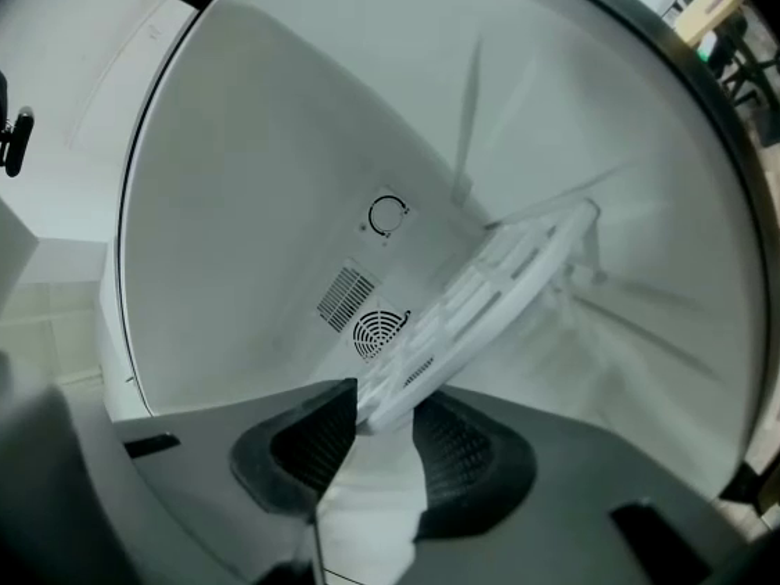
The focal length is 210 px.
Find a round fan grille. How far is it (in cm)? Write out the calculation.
Position in the image: (377, 326)
Edge pixels: (363, 314), (390, 339)
Apparent size = √((390 − 363)² + (339 − 314)²) = 37 px
Physical size ≈ 4.5 cm
Distance = focal length × physical size ÷ apparent size = 210 × 4.5 ÷ 37 = 25.5 cm
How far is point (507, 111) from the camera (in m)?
0.044
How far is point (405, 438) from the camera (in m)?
0.275
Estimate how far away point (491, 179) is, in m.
0.090
